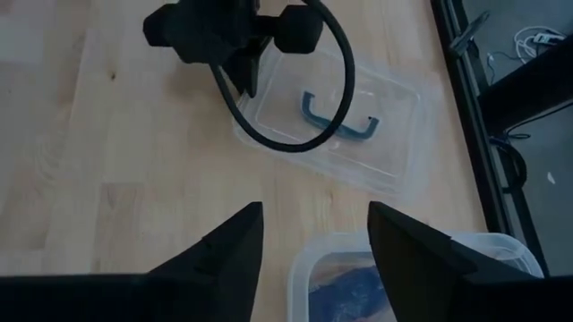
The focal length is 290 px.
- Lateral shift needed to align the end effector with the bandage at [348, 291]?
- Roughly 5.6 centimeters right for the bandage at [348, 291].
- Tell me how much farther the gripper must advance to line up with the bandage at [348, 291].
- It's 16.0 centimeters.
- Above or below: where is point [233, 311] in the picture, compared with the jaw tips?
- Point [233, 311] appears below the jaw tips in the picture.
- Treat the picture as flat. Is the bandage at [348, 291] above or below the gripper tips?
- The bandage at [348, 291] appears below the gripper tips in the picture.
